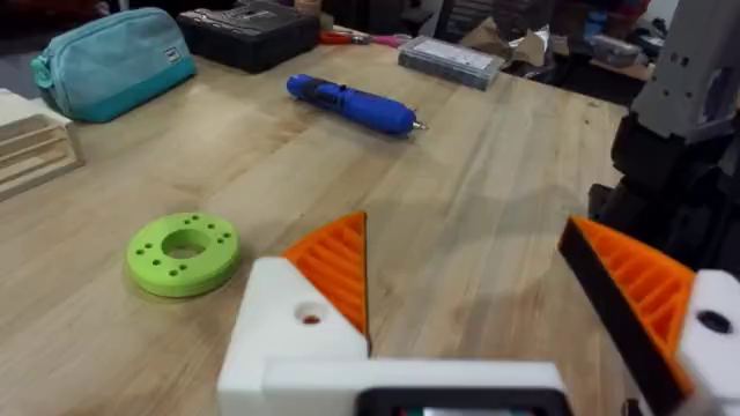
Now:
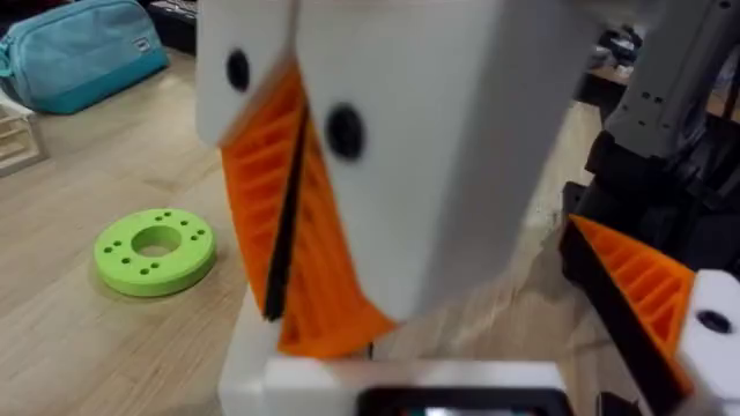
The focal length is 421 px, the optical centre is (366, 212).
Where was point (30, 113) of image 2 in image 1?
[69, 122]
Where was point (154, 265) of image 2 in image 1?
[182, 266]
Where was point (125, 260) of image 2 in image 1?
[156, 262]
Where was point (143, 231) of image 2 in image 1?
[173, 234]
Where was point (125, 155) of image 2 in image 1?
[156, 161]
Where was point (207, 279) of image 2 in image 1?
[233, 280]
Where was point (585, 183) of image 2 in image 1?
[611, 184]
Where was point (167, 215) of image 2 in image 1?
[194, 219]
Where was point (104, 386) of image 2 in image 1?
[136, 382]
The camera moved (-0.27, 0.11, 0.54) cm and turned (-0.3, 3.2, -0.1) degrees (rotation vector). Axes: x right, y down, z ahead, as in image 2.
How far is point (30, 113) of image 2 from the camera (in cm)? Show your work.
Same point in image 1: (69, 122)
Lens distortion: small
Corrected for the turn = (69, 122) rotated by (0.3, -3.2, 0.1) degrees = (32, 115)
Shift in x = 32 - 30 = 2 px, too small to triangulate
Depth: about 40.0 cm
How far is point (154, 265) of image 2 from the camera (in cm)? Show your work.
Same point in image 1: (182, 266)
Lens distortion: small
Corrected for the turn = (182, 266) rotated by (0.3, -3.2, 0.1) degrees = (153, 265)
Shift in x = 153 - 154 = -1 px, too small to triangulate
Depth: about 32.6 cm
